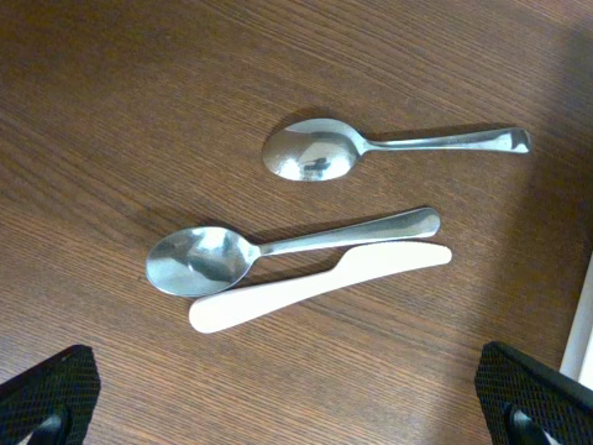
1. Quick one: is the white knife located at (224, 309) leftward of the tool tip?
Yes
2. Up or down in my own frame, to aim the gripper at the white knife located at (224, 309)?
It's down in the gripper's frame.
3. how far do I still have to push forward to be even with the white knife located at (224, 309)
Looks like 12.8 cm.
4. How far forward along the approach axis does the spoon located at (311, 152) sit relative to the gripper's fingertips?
Close to 18.8 cm.
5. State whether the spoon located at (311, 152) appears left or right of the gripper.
My answer: right.
